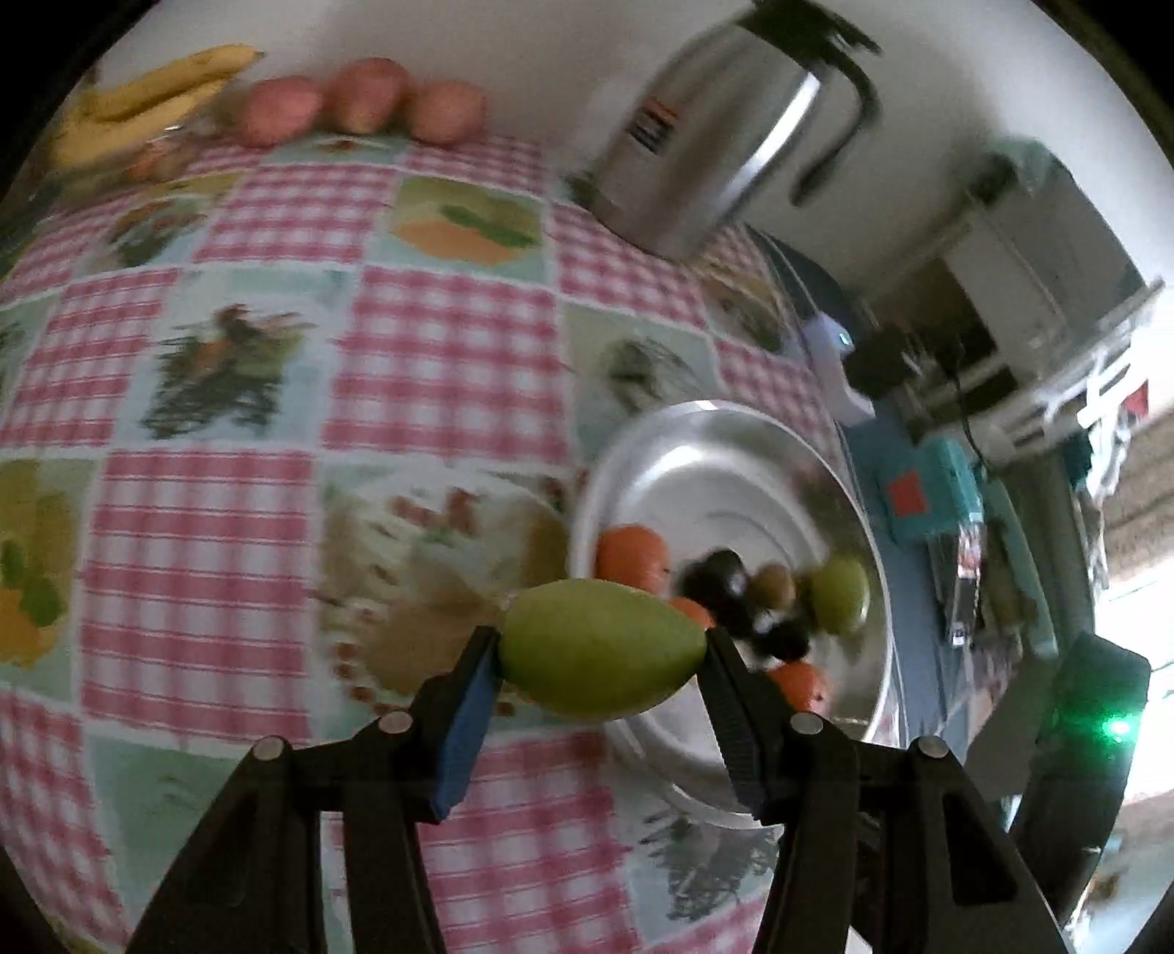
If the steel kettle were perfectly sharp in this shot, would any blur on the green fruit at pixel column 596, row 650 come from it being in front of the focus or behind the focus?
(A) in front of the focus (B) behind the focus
A
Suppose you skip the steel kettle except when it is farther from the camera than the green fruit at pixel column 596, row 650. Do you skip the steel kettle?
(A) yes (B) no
B
